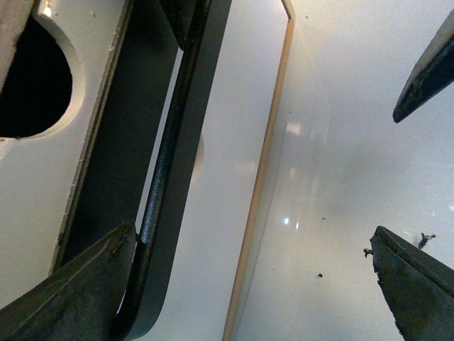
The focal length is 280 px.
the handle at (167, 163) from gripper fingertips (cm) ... 3.9
